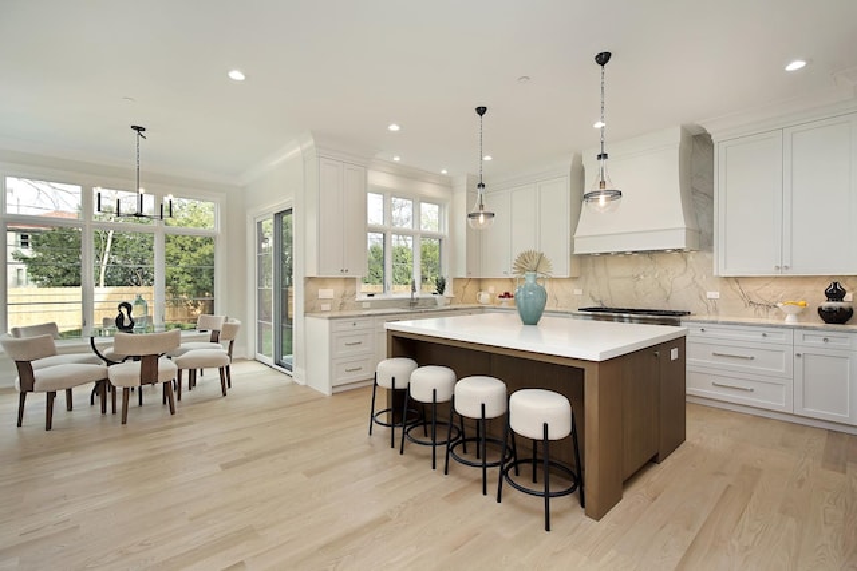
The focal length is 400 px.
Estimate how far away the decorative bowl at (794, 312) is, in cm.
370.7
